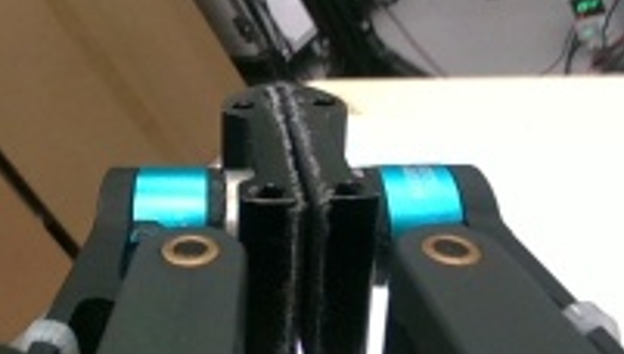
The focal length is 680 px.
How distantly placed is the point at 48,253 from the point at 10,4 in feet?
2.352

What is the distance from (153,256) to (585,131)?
0.397 metres

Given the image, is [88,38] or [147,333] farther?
[88,38]

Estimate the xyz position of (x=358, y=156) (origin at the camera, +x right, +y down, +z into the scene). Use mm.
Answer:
(33, -16, 517)

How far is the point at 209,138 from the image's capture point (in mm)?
2148

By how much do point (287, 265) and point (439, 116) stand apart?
442mm

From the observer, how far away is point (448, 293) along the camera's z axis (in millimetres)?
65

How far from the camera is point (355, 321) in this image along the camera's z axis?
3.50 inches

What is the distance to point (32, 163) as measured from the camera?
1.802 metres

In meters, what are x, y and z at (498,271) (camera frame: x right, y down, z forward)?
(0.017, 0.009, 0.068)

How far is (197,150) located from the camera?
6.972 ft

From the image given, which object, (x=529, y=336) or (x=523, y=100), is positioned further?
(x=523, y=100)

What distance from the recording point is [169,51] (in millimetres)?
2001

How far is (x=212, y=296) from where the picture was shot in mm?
61

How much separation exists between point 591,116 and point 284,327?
0.386m

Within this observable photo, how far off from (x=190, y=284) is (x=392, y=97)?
51.7 cm

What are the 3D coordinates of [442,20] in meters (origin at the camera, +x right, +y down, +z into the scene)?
(0.399, -0.493, 2.160)

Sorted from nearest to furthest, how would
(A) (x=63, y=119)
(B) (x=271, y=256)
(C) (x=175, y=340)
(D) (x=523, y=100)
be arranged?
(C) (x=175, y=340) < (B) (x=271, y=256) < (D) (x=523, y=100) < (A) (x=63, y=119)

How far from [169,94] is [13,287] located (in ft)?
2.370

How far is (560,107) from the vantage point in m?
0.451

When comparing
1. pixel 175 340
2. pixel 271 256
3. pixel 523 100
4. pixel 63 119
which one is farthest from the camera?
pixel 63 119

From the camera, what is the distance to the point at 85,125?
186.8 cm

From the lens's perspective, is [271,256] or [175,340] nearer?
[175,340]
